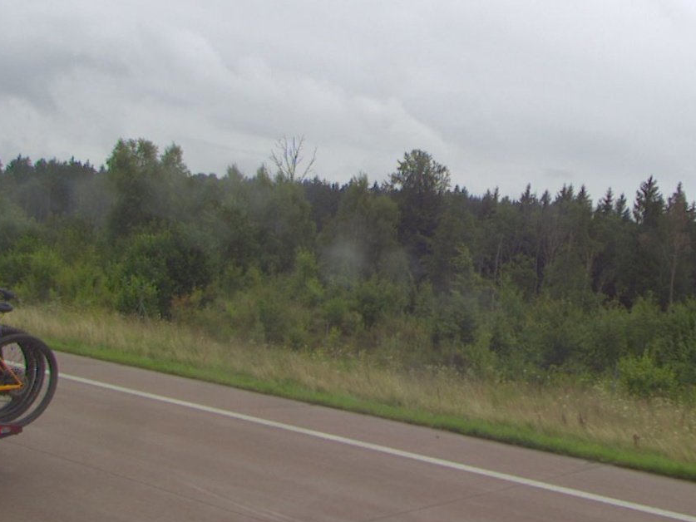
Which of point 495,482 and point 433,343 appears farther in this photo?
point 433,343

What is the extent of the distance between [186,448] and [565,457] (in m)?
5.51

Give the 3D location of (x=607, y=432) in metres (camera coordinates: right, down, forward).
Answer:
(5.07, 3.22, 15.53)

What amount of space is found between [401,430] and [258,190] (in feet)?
217

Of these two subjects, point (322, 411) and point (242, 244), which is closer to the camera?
point (322, 411)

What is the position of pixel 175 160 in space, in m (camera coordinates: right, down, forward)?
(-15.24, -8.57, 75.54)

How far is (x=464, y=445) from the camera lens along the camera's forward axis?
11.2 metres

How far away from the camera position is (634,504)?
8257mm

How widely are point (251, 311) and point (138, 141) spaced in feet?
123

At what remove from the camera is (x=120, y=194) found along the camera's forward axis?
67563mm

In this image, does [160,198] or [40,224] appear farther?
[160,198]

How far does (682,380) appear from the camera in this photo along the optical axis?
3359 cm

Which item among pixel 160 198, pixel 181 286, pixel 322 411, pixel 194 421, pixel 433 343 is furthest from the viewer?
pixel 160 198

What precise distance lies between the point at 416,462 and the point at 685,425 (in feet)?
34.6

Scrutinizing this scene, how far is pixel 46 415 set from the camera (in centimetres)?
482

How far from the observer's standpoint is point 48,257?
166ft

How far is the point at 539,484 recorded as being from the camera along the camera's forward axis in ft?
29.0

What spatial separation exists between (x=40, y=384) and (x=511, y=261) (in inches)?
2892

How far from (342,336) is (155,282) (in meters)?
9.24

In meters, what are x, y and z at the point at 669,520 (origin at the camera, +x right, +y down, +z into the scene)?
(3.17, 2.45, 7.70)

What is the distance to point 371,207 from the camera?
67735mm

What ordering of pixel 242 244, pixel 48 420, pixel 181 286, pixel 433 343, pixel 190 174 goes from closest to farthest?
pixel 48 420
pixel 433 343
pixel 181 286
pixel 242 244
pixel 190 174

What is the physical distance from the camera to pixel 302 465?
8318 millimetres
